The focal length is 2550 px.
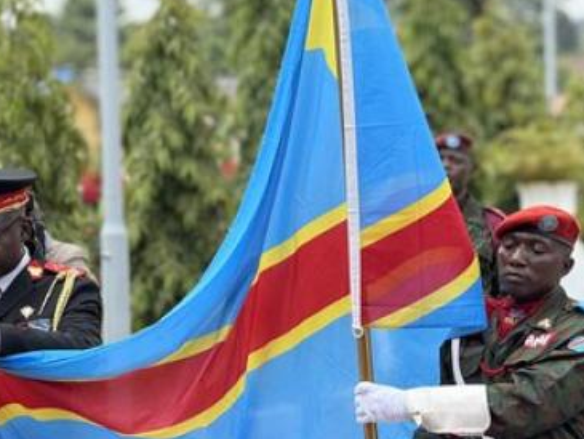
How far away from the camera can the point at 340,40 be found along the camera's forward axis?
20.5ft

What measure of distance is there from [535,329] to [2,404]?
1385mm

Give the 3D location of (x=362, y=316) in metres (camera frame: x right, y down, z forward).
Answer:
(0.17, 0.24, 6.27)

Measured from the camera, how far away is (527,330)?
247 inches

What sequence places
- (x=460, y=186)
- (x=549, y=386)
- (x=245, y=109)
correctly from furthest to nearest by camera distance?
(x=245, y=109), (x=460, y=186), (x=549, y=386)

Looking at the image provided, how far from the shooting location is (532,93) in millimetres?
28485

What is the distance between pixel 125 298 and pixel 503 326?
10.5 metres

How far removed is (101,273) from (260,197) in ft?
35.5

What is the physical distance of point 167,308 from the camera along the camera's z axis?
19083 millimetres

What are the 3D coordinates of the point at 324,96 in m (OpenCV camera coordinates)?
(0.08, -0.31, 6.48)

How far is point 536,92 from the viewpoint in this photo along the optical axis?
28392 mm

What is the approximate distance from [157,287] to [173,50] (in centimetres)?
179

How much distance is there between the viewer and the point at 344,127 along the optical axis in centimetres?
626

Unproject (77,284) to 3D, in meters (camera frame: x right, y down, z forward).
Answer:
(-0.57, 0.17, 6.73)

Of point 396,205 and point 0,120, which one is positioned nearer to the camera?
point 396,205

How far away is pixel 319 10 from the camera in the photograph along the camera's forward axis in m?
6.49

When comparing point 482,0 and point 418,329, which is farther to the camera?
point 482,0

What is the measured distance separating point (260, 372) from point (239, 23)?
15.9 meters

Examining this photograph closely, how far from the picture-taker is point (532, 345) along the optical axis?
20.4 ft

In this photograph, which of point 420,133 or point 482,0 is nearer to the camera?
point 420,133

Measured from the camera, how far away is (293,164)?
6.52m

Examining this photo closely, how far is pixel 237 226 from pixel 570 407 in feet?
3.37

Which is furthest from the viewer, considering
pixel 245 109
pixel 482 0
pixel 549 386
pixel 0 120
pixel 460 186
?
pixel 482 0
